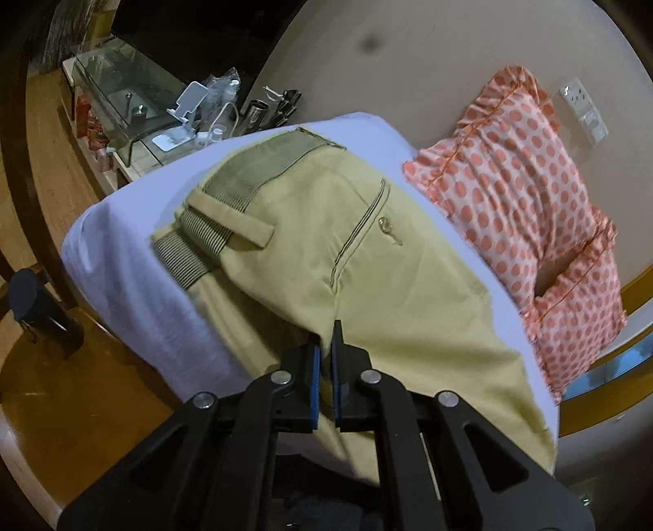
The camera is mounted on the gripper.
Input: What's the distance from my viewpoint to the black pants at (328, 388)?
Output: I don't see the black pants anywhere in the frame.
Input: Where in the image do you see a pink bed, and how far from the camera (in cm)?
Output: I can't find the pink bed in this picture.
